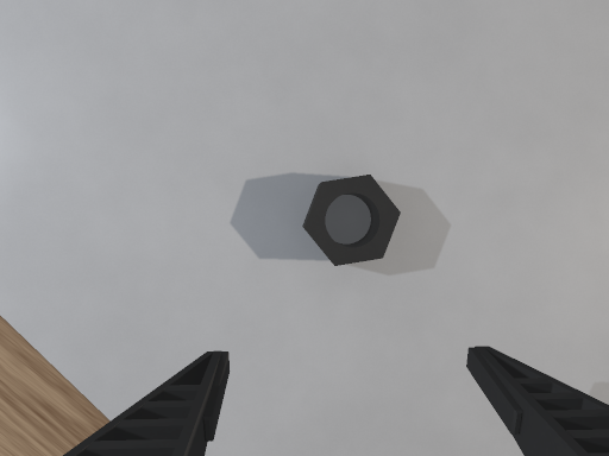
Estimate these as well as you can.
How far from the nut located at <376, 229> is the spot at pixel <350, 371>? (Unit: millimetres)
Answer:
75 mm.
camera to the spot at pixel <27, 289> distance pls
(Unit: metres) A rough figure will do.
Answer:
0.21 m.
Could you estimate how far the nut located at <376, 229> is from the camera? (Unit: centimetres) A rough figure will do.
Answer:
20 cm.
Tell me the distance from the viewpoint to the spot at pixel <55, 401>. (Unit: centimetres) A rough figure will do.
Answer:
21 cm.
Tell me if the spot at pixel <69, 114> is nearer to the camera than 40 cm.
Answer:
Yes.
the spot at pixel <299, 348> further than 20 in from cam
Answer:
No.
